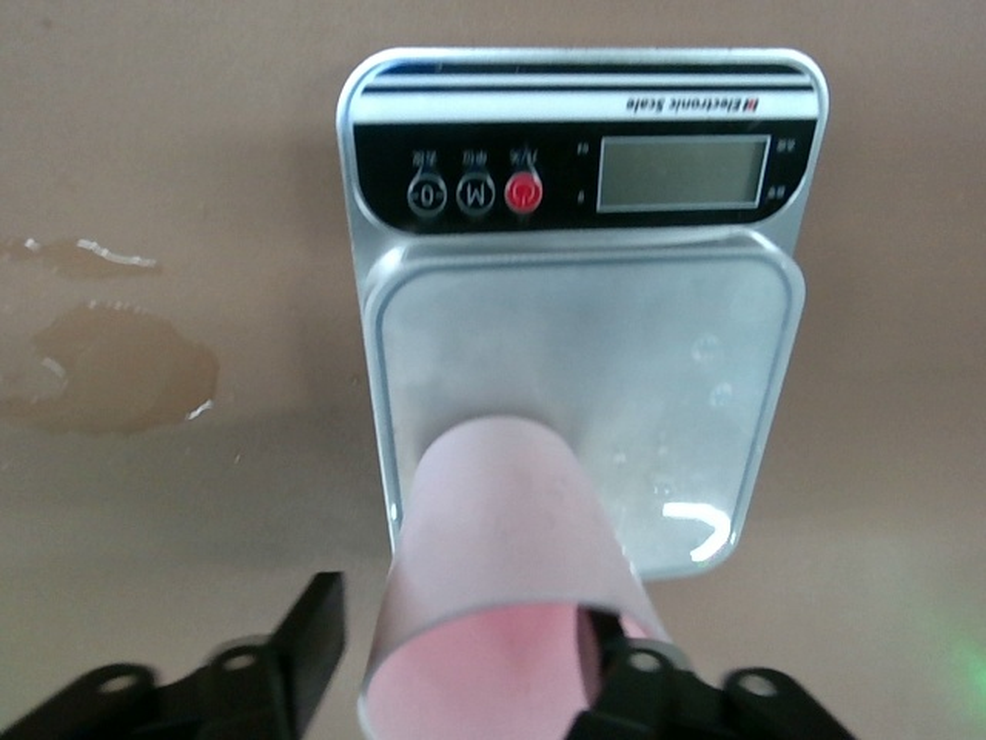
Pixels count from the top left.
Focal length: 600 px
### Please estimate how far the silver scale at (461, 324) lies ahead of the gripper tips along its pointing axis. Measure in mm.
around 29 millimetres

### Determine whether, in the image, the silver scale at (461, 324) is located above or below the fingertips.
above

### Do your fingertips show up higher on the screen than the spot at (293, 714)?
yes

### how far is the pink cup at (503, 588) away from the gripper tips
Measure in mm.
around 41 millimetres

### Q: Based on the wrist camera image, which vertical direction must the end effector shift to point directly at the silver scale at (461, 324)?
up

